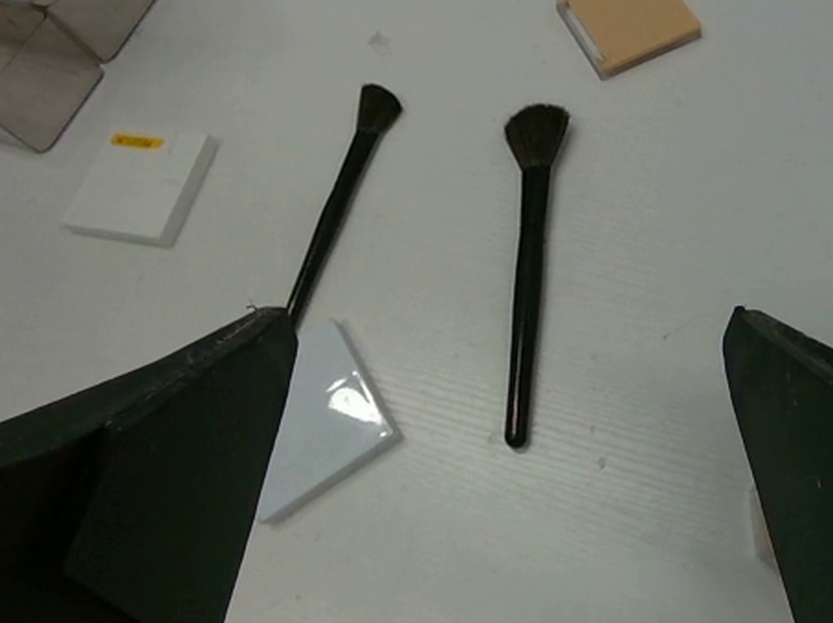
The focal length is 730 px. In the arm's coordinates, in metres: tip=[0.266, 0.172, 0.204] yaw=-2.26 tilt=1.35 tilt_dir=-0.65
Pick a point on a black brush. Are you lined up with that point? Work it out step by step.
Black brush: pixel (536, 132)
Going straight down, the gripper lands at: (588, 479)
Error right in the image: about -0.018 m
Error up in the image: about 0.184 m
Image right, in the arm's axes = (cos(yaw), sin(yaw)) = (cos(-2.26), sin(-2.26)) = (-0.636, -0.772)
Image up, in the arm's axes = (-sin(yaw), cos(yaw)) = (0.772, -0.636)
Move = error right * image right + error up * image up = -0.018 * (-0.636, -0.772) + 0.184 * (0.772, -0.636) = (0.153, -0.103) m
New position = tip + move = (0.266, 0.172) + (0.153, -0.103) = (0.419, 0.069) m
Distance to move = sqrt(0.153^2 + (-0.103)^2) = 0.184 m
Lined up (within 0.02 m)? 0.184 >= 0.02, so no
